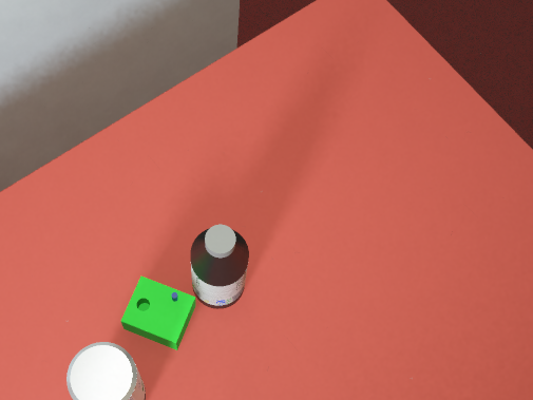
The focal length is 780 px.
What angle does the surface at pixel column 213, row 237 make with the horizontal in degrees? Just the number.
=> 0
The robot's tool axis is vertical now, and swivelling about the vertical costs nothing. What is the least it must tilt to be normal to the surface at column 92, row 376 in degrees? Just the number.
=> 0
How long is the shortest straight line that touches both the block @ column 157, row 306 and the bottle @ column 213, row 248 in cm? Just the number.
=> 0.6
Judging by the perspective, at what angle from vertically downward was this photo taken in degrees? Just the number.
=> 23
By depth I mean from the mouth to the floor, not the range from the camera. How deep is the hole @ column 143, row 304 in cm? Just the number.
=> 2.0
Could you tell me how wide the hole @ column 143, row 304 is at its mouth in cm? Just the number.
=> 1.4
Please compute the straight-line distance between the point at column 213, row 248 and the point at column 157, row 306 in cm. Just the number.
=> 13.0
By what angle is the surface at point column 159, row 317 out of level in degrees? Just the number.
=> 0
